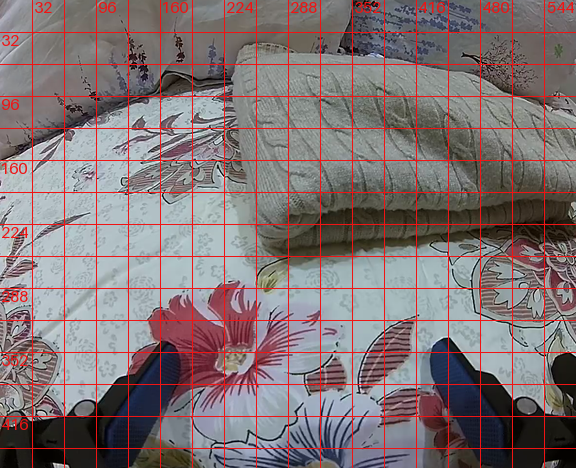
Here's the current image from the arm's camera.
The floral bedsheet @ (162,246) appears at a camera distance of 14.7 cm.
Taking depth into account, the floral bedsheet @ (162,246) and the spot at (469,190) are 15.8 cm apart.
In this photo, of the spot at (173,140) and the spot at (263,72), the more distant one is the spot at (173,140).
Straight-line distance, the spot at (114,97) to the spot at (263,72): 23.3 cm.
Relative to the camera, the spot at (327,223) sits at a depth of 13.4 cm.
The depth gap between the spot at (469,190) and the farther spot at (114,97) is 14.9 cm.
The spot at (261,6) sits 23.5 cm from the camera.
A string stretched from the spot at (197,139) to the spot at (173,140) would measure 2.2 cm.
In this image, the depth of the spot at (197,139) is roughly 21.7 cm.
